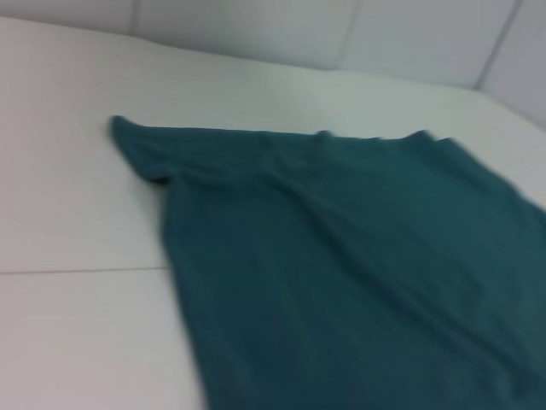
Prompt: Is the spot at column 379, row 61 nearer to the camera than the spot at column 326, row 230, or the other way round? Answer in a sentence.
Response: Pretty sure it's the spot at column 326, row 230.

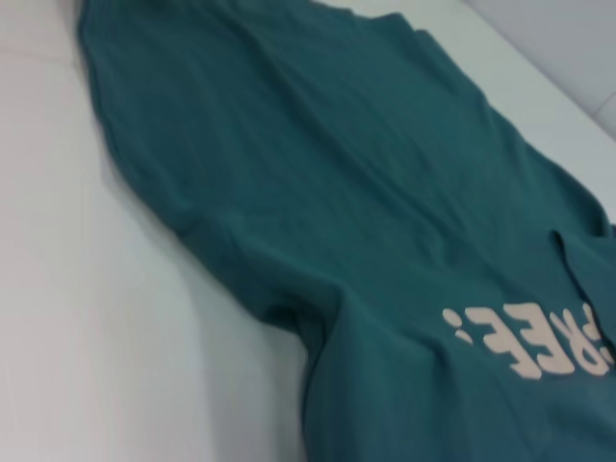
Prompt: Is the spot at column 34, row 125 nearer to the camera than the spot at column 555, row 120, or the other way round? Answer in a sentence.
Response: Pretty sure it's the spot at column 34, row 125.

